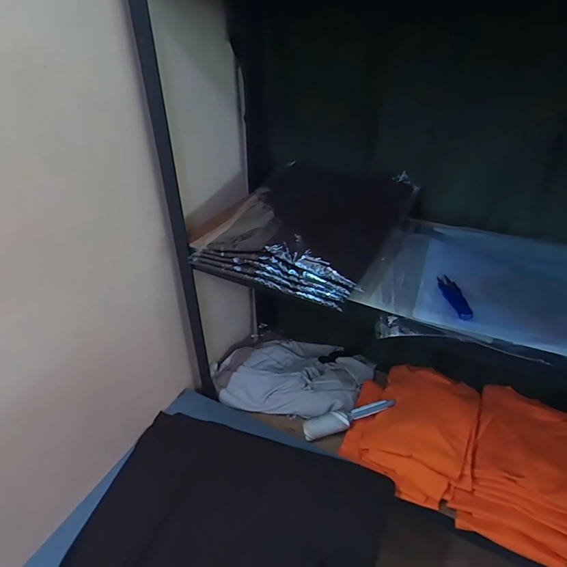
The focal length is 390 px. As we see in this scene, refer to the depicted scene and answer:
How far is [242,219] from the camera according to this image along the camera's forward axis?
27.10 inches

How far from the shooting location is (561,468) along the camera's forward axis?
71.4cm

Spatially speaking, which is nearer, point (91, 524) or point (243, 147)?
point (91, 524)

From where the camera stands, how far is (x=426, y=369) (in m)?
0.960

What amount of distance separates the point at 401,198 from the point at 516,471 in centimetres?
55.8

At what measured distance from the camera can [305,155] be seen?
2.697 ft

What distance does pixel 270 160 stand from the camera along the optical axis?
89.7cm

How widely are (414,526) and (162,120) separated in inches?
46.08

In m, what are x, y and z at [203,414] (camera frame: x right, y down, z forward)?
(-0.186, 0.306, 0.915)

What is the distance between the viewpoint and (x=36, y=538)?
61.0 cm

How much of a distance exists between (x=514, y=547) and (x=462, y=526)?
8.6cm

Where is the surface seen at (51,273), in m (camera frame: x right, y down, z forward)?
(-0.356, -0.015, 0.600)

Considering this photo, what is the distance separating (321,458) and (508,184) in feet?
2.058

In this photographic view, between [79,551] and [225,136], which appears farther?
[225,136]

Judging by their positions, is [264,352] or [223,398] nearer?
[223,398]

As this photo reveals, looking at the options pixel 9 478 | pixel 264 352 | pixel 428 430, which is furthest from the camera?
pixel 264 352

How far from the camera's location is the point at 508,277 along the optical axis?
0.620 m

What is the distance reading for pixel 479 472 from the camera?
0.769m

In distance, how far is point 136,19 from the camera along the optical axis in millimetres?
536

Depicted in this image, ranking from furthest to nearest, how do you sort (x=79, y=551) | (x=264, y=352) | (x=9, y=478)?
(x=264, y=352)
(x=79, y=551)
(x=9, y=478)

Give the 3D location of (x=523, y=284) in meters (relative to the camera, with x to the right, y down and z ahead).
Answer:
(0.373, 0.002, 0.608)

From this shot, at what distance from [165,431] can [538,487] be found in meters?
0.734

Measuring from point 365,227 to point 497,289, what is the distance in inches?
10.69
